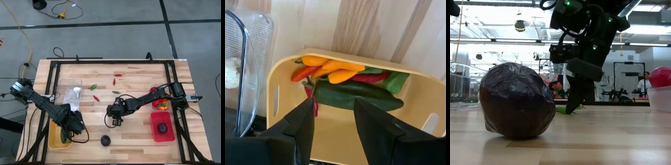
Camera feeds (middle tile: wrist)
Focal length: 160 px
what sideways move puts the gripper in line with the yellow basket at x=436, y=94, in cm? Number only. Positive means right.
13

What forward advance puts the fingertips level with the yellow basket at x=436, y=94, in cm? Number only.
7

